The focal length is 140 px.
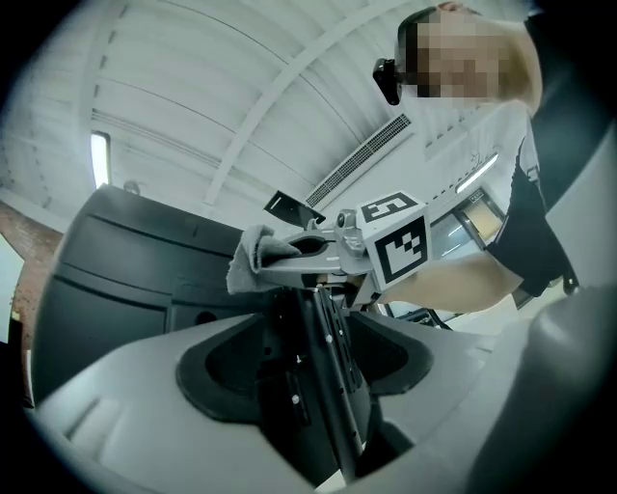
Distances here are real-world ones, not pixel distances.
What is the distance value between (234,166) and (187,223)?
1.348m

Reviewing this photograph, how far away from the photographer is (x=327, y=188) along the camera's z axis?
60.22 inches

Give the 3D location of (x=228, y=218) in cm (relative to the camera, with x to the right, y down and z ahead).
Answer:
(-108.7, -35.3, 185.5)

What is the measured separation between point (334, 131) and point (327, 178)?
1.597 ft

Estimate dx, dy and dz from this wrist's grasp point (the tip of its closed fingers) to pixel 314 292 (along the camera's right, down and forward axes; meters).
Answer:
(0.006, 0.038, 0.154)

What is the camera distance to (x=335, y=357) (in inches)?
8.17

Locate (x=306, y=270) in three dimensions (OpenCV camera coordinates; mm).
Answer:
(-1, 27, 148)

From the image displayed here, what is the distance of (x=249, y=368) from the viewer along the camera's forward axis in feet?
0.210

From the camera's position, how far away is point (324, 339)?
0.716ft

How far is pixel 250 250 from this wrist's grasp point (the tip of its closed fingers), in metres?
0.089

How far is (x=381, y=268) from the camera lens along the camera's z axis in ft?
0.404

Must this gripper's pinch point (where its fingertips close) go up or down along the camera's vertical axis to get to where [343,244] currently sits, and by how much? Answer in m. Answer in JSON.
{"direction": "up", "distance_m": 0.053}

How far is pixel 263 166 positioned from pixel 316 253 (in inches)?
62.05

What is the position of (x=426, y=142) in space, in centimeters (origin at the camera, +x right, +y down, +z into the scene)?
(165.6, -141.3, 143.7)

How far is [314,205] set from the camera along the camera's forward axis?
1657mm

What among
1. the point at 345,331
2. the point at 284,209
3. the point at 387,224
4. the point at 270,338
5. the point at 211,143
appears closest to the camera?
the point at 387,224

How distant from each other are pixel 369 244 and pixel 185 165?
6.012 ft

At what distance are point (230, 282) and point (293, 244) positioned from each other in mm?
93

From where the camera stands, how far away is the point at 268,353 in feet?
0.623

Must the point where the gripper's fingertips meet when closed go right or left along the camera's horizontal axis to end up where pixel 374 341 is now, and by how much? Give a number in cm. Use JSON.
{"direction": "right", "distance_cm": 2.6}

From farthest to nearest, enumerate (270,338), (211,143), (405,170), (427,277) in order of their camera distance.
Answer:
(405,170)
(211,143)
(270,338)
(427,277)

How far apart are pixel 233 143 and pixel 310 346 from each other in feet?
4.785

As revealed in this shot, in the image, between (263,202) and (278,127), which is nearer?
(278,127)

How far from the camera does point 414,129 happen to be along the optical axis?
102.4cm

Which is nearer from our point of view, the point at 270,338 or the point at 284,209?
the point at 270,338

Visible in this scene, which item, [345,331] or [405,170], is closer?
[345,331]

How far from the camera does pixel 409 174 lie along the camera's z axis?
1.504 metres
